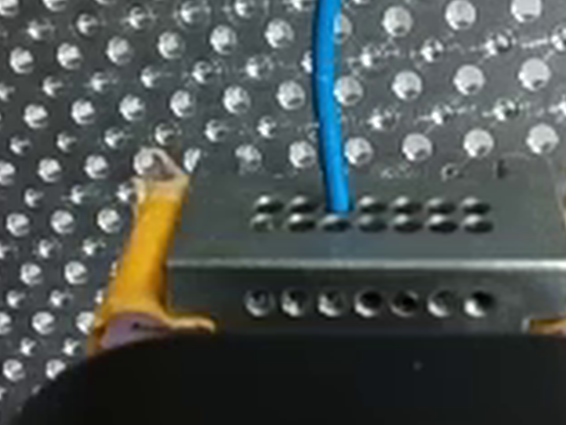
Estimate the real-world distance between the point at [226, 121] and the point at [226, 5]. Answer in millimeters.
about 39 mm
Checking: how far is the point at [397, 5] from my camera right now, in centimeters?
about 32.3 cm
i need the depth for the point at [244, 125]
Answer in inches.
about 14.1 in
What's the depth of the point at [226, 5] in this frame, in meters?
about 0.345 m
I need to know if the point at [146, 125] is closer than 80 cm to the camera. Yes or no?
yes
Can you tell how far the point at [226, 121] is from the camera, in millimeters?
about 361 mm
